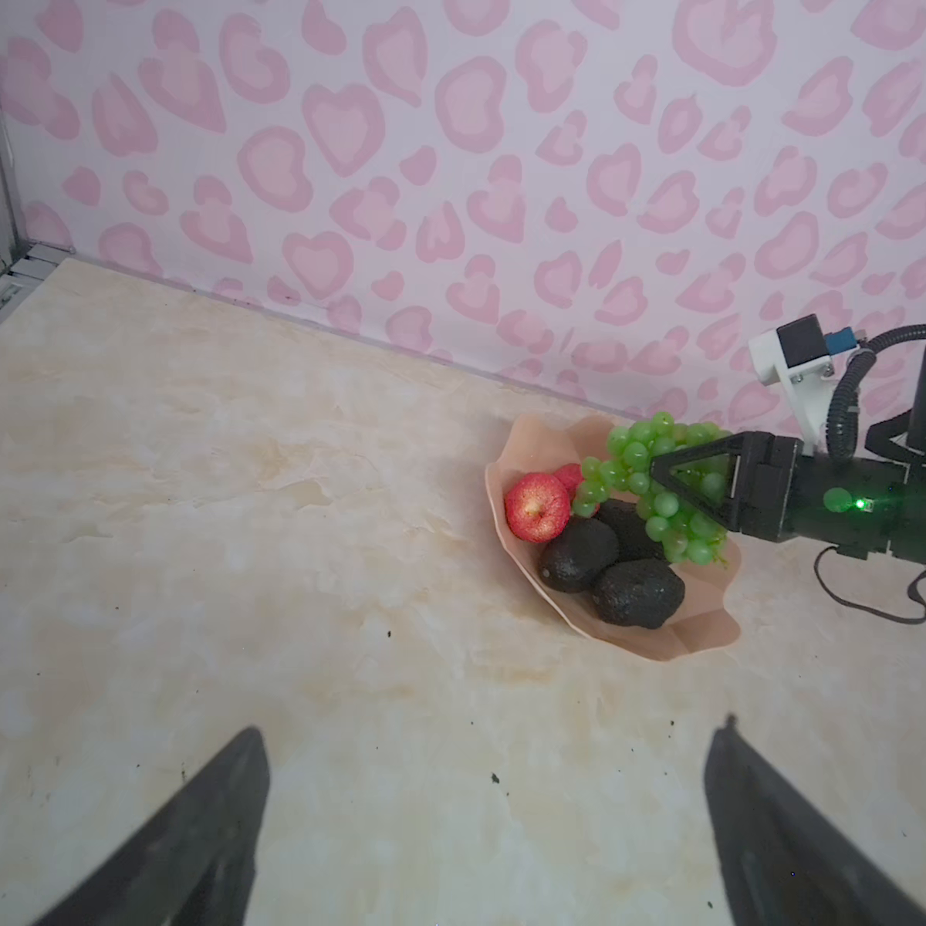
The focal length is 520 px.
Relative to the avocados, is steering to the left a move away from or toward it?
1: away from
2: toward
1
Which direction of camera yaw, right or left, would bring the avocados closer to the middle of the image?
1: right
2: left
1
